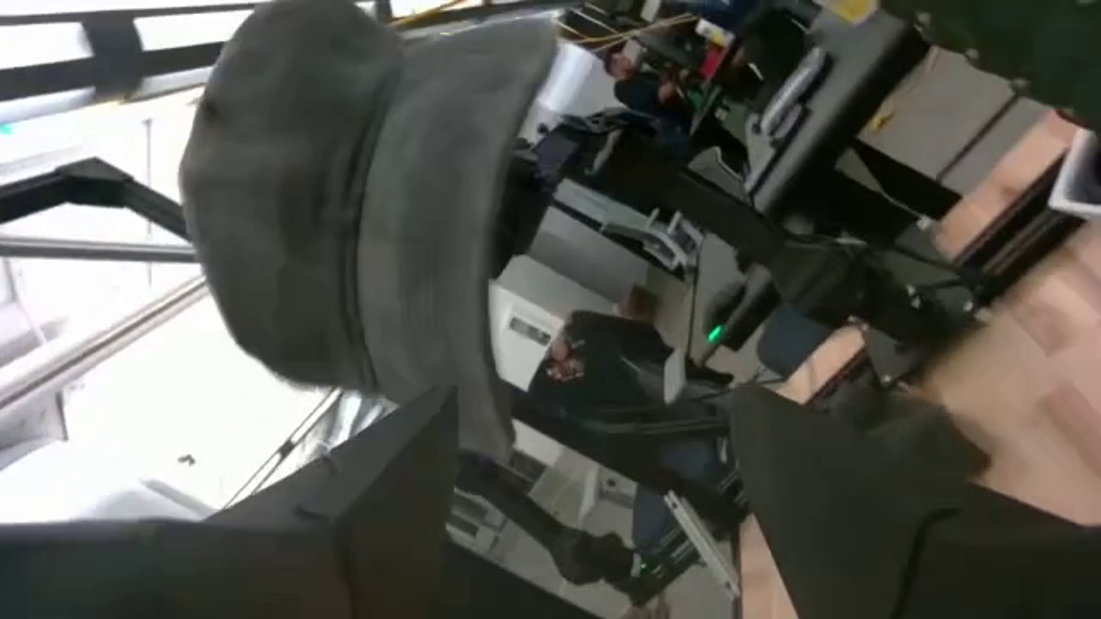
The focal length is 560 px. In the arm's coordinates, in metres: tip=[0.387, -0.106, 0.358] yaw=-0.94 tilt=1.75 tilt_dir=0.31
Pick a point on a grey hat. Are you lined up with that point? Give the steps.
Grey hat: pixel (344, 205)
Where the gripper would land, going straight down: below the picture
Error right in the picture ≈ 0.007 m
Error up in the picture ≈ 0.121 m
Picture right, in the arm's axes = (cos(yaw), sin(yaw)) = (cos(-0.94), sin(-0.94)) = (0.590, -0.808)
Picture up, in the arm's axes = (-sin(yaw), cos(yaw)) = (0.808, 0.590)
Move = error right × picture right + error up × picture up = 0.007 × (0.590, -0.808) + 0.121 × (0.808, 0.590) = (0.102, 0.066) m
New position = tip + move = (0.387, -0.106) + (0.102, 0.066) = (0.489, -0.040) m
Distance to move = √(0.102² + 0.066²) = 0.121 m
Lined up (within 0.02 m)? 0.121 ≥ 0.02, so no
